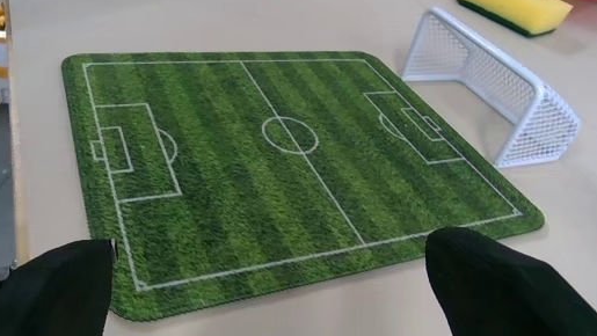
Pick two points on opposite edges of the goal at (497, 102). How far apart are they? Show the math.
True size ≈ 12.7 cm
Opposite edges: (417, 27), (558, 159)
Apparent size = √((558 − 417)² + (159 − 27)²) = 193 px
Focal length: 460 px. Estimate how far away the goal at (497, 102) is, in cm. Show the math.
Distance from the camera = focal length × true size ÷ apparent size = 460 × 12.7 ÷ 193 = 30.3 cm
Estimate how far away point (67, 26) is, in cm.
30.4
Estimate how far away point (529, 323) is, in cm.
6.8
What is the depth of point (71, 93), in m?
0.25
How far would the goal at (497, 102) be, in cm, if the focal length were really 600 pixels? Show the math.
Distance from the camera = focal length × true size ÷ apparent size = 600 × 12.7 ÷ 193 = 39.5 cm
